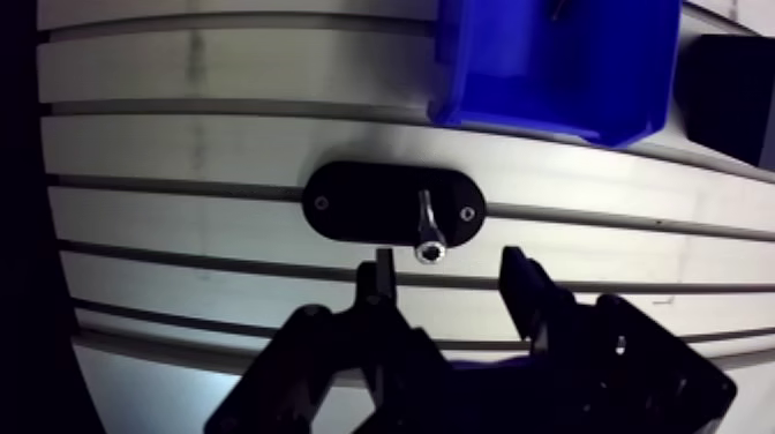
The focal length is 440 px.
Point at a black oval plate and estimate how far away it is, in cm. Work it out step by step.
Pixel: (346, 202)
Edge pixels: (302, 198), (486, 211)
Size in the image = sqrt((486 - 302)^2 + (211 - 198)^2) = 184 px
Physical size: about 10.5 cm
Depth = focal length * physical size / size in the image = 440 * 10.5 / 184 = 25.1 cm
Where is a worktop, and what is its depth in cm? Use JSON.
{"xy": [172, 150], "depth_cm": 24.5}
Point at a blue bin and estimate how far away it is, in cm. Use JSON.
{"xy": [542, 114], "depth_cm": 20.8}
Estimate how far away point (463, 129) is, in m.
0.245
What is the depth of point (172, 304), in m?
0.284
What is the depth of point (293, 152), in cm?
24.6
